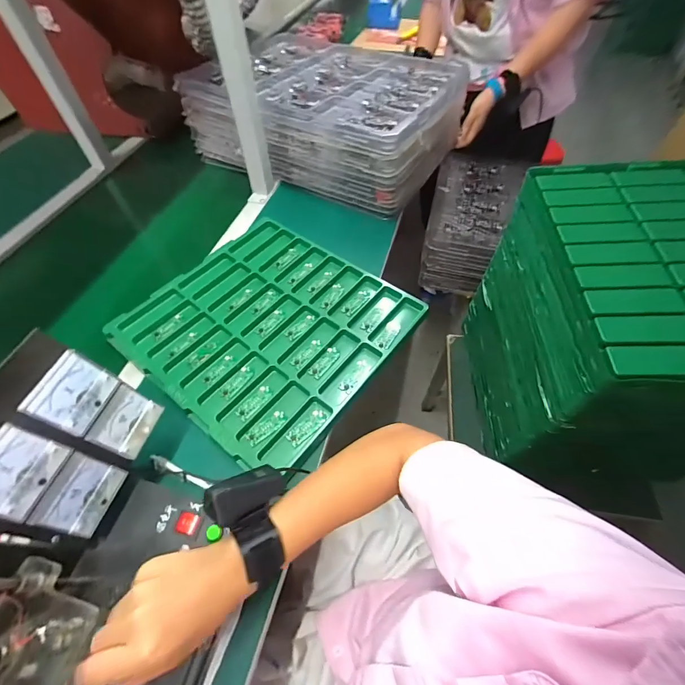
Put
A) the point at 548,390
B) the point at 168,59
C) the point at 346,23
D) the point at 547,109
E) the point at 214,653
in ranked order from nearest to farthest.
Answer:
the point at 214,653, the point at 548,390, the point at 547,109, the point at 168,59, the point at 346,23

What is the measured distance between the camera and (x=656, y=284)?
487 mm

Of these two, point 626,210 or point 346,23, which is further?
point 346,23

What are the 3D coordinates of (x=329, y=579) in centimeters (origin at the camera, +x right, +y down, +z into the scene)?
(-1.9, 35.4, 51.2)

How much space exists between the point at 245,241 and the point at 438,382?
2.597 ft

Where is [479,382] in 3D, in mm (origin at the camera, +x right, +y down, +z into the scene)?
(307, 90, 766)

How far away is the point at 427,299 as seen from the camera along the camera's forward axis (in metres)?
1.591

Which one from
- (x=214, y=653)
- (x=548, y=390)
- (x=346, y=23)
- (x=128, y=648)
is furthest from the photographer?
(x=346, y=23)

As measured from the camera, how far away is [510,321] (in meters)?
0.635

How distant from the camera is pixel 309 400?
0.488 m

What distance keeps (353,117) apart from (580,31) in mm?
677

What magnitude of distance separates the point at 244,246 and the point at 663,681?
27.59 inches

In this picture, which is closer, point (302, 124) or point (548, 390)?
point (548, 390)

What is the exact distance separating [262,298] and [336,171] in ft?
1.069

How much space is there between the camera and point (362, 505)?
34.1 centimetres

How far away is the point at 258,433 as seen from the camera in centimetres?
46.3

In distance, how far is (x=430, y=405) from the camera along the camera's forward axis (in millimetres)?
1217

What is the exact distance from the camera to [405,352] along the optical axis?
1313mm

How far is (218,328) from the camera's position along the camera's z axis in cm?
56.2

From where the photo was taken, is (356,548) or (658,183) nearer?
(356,548)

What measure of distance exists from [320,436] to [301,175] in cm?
61.5

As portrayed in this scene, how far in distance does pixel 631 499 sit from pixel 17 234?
149.4cm

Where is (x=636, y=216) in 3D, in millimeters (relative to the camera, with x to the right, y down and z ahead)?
(446, -192, 520)
